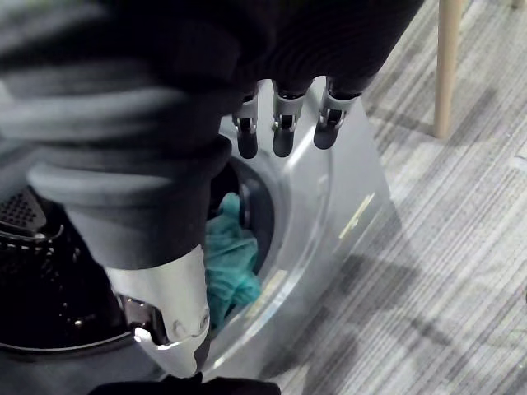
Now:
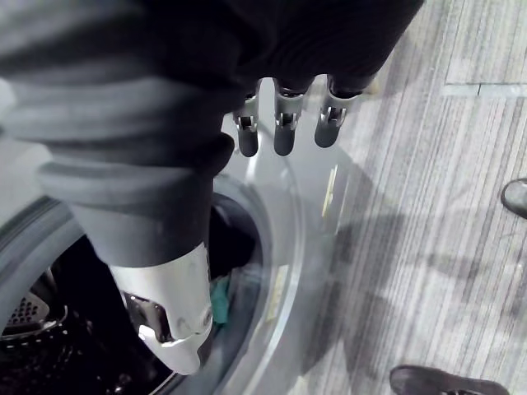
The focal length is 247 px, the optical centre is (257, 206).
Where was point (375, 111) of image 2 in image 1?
[432, 155]
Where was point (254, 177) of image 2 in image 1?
[293, 170]
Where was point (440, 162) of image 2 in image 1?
[480, 231]
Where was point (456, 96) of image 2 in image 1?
[523, 172]
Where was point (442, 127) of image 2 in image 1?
[496, 197]
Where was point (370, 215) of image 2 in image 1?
[387, 256]
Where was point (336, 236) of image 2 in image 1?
[343, 263]
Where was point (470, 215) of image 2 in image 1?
[490, 295]
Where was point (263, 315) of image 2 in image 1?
[243, 311]
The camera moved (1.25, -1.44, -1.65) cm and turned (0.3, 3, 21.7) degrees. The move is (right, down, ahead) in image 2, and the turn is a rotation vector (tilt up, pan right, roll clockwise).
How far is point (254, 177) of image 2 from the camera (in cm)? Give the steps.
Same point in image 1: (293, 170)
Lens distortion: small
Without the rotation = (293, 170) rotated by (-0.3, -3, -21.7) degrees = (265, 163)
Disparity in y = 163 - 177 = -14 px
Pixels from centre = 163 - 206 = -43 px
Depth = (focal length * move down - pixels from centre * move ahead) / disparity = (247 * (-1.44) - (-43) * (-1.65)) / (-14) = (-355.68 - 70.95) / (-14) = -426.63 / (-14) = 30.5 cm
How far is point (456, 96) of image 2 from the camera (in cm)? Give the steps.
Same point in image 1: (523, 172)
Lens distortion: too large to triangulate
Estimated depth ~ 47.5 cm
